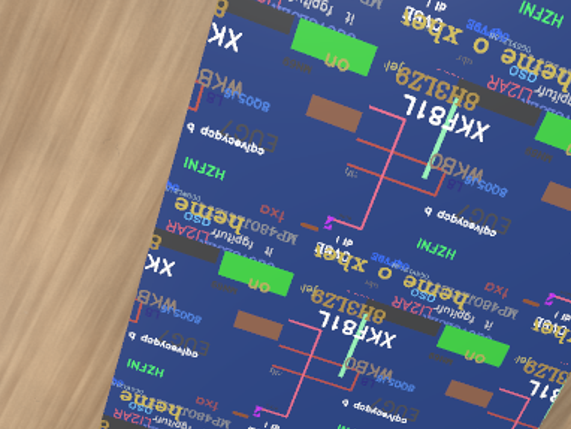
the book at (396, 210) depth = 21.1 cm.
distance camera to the spot at (432, 68) = 19.2 cm.
range to the spot at (501, 44) = 18.7 cm.
